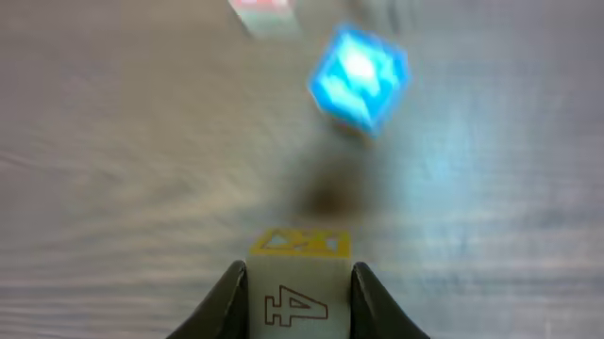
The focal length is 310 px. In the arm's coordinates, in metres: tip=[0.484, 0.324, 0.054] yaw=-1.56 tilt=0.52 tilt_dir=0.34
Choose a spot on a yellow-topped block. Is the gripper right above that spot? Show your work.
Yellow-topped block: pixel (301, 300)
Spot straight below the gripper: (298, 280)
Offset right in the image ≈ 0.003 m
Offset up in the image ≈ -0.002 m
Image right, in the arm's axes = (cos(yaw), sin(yaw)) = (cos(-1.56), sin(-1.56)) = (0.011, -1.000)
Image up, in the arm's axes = (-sin(yaw), cos(yaw)) = (1.000, 0.011)
Move = offset right × image right + offset up × image up = 0.003 × (0.011, -1.000) + (-0.002) × (1.000, 0.011) = (-0.002, -0.003) m
New position = tip + move = (0.484, 0.324) + (-0.002, -0.003) = (0.482, 0.321) m
Length of the move = √((-0.002)² + (-0.003)²) = 0.004 m
Lined up (within 0.02 m)? 0.004 < 0.02, so yes
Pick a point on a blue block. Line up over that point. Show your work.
Blue block: pixel (359, 72)
Spot straight below the gripper: (298, 280)
Offset right in the image ≈ 0.019 m
Offset up in the image ≈ 0.074 m
Image right, in the arm's axes = (cos(yaw), sin(yaw)) = (cos(-1.56), sin(-1.56)) = (0.011, -1.000)
Image up, in the arm's axes = (-sin(yaw), cos(yaw)) = (1.000, 0.011)
Move = offset right × image right + offset up × image up = 0.019 × (0.011, -1.000) + 0.074 × (1.000, 0.011) = (0.074, -0.018) m
New position = tip + move = (0.484, 0.324) + (0.074, -0.018) = (0.558, 0.306) m
Length of the move = √(0.074² + (-0.018)²) = 0.076 m
Lined up before the move (within 0.02 m)? 0.076 ≥ 0.02, so no
